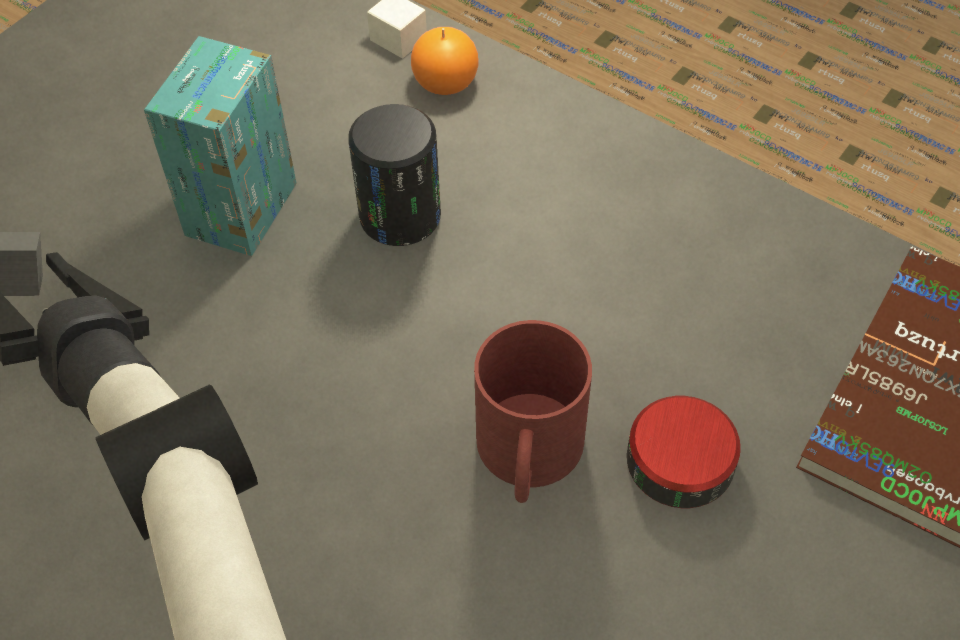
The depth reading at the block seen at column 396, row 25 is 1.225 m.
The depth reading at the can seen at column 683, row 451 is 0.950 m.
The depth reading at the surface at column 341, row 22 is 1.286 m.
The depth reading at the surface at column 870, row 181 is 2.212 m.
